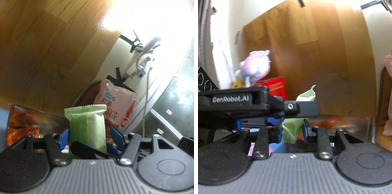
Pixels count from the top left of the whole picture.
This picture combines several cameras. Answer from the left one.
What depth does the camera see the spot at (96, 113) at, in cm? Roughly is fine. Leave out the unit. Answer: 13
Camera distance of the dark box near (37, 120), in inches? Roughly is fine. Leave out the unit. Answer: 9
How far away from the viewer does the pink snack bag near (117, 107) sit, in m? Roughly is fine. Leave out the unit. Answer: 0.42
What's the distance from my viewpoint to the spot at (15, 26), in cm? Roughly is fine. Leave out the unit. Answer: 19
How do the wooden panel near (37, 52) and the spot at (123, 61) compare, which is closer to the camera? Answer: wooden panel near (37, 52)
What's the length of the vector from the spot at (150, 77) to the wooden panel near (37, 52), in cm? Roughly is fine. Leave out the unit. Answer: 58
